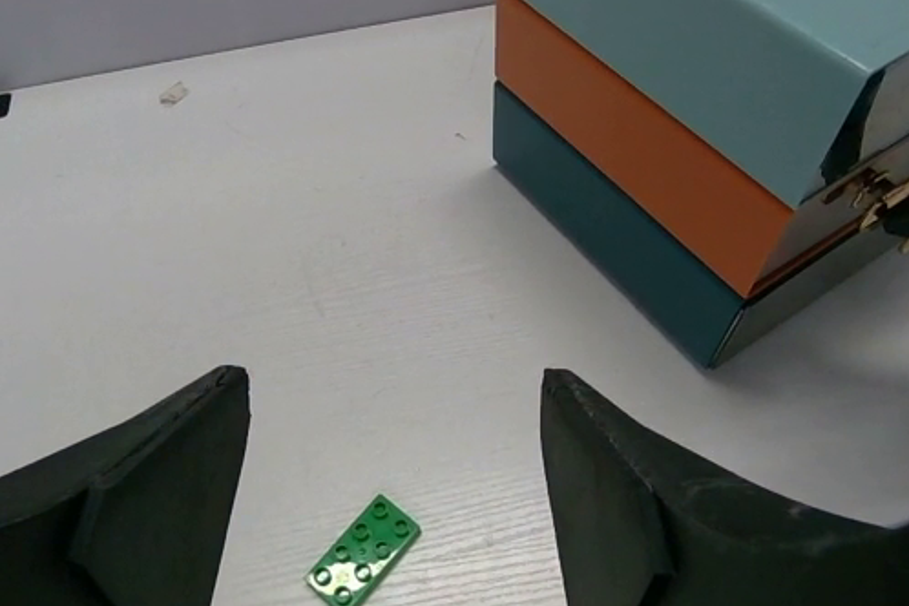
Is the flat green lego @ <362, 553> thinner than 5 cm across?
yes
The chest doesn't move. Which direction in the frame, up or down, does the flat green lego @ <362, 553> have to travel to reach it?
up
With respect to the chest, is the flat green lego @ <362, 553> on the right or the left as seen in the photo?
left
